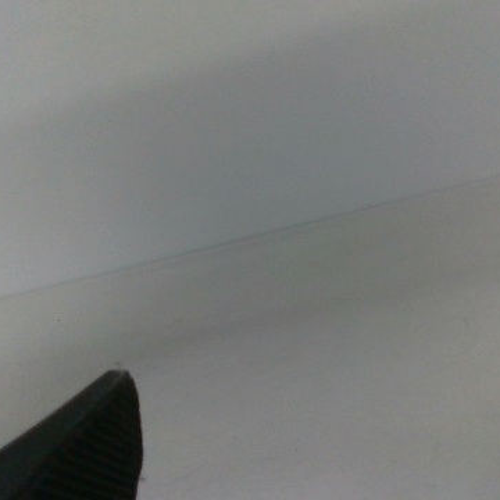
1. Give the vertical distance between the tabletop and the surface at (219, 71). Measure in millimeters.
174 mm
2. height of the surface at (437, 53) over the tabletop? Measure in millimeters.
134 mm
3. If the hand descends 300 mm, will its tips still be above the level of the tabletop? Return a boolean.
false
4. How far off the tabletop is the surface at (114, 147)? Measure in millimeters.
132 mm
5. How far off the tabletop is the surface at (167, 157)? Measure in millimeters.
108 mm
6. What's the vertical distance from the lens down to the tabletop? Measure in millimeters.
260 mm
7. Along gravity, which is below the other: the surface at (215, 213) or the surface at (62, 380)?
the surface at (62, 380)
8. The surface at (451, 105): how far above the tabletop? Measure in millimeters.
83 mm
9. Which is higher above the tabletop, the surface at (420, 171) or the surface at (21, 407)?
the surface at (420, 171)
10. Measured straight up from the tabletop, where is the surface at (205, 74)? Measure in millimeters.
175 mm
